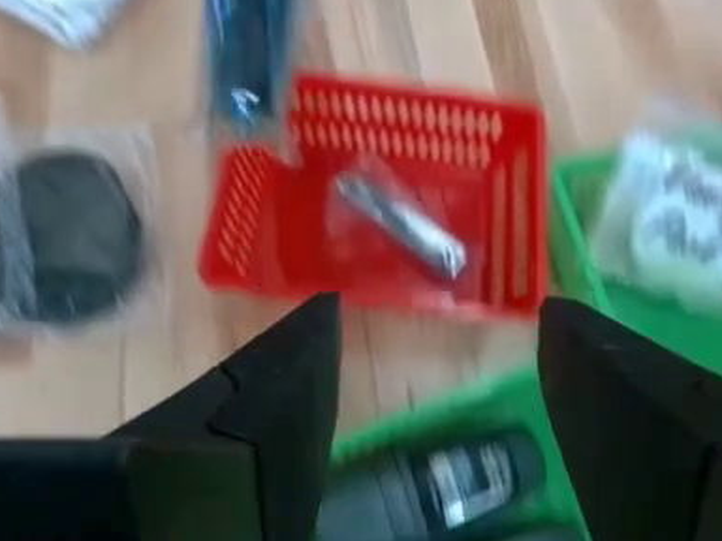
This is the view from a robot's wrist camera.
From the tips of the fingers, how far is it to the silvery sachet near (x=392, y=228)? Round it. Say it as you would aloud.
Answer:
Twenty-two centimetres.
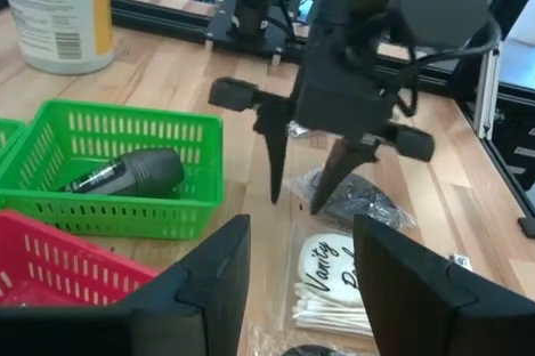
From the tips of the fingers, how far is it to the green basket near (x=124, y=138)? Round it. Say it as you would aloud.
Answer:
Twenty-eight centimetres.
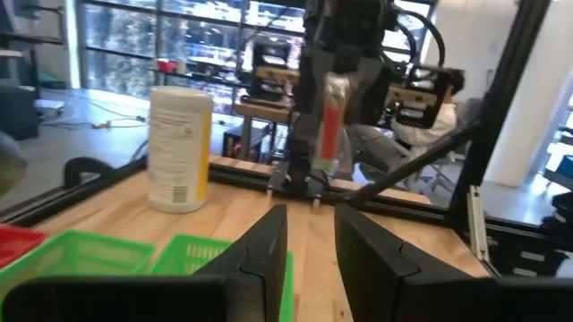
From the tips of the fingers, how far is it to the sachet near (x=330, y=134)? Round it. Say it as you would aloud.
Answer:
Twelve centimetres.
